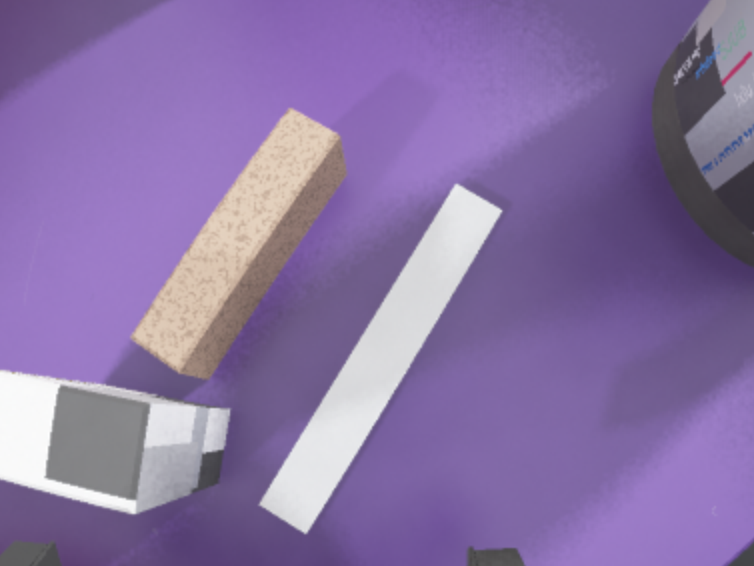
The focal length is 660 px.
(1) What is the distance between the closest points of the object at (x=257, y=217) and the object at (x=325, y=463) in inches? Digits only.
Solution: 0.9
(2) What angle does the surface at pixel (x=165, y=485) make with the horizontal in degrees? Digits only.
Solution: 90
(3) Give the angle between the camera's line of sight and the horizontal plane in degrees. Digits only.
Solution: 78
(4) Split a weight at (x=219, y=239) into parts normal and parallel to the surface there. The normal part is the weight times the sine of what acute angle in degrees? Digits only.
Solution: 90
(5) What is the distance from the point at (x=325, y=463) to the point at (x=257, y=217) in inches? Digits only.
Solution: 2.0
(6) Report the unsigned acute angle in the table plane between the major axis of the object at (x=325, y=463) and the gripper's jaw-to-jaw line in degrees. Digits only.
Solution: 57
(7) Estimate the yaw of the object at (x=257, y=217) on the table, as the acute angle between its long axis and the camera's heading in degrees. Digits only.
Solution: 38
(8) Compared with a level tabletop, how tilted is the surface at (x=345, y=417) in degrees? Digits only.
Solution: 0
